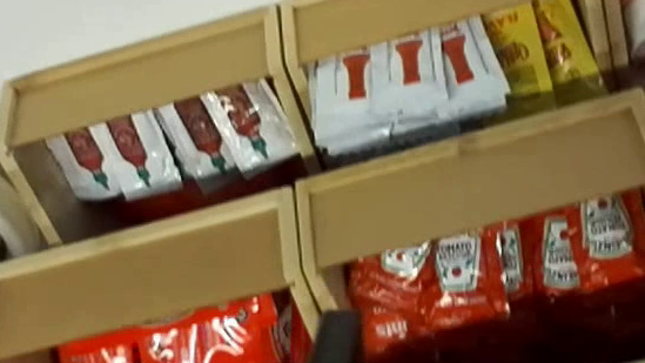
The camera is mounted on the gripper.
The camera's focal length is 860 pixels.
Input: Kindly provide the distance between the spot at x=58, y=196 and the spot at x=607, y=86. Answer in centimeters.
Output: The estimated distance from the spot at x=607, y=86 to the spot at x=58, y=196 is 32.1 cm.
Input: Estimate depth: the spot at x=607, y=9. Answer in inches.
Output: The camera sees the spot at x=607, y=9 at a depth of 17.2 in.
